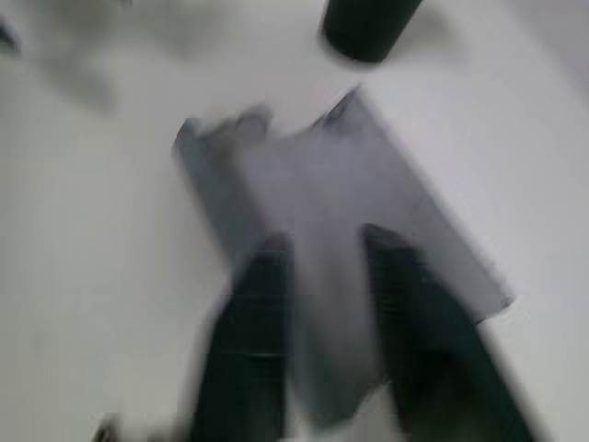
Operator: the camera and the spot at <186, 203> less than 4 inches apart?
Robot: no
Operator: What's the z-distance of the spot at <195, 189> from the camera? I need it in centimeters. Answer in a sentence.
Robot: In this image, the depth of the spot at <195, 189> is roughly 18.8 centimeters.
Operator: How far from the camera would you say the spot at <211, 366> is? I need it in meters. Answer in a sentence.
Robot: The range from the camera to the spot at <211, 366> is 0.060 meters.
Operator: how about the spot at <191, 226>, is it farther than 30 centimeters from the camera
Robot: no
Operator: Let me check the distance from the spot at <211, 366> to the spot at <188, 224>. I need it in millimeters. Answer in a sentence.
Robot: The spot at <211, 366> and the spot at <188, 224> sit about 135 millimeters from each other.
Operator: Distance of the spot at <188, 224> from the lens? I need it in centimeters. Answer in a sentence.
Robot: The spot at <188, 224> lies at roughly 18.8 centimeters from the camera.
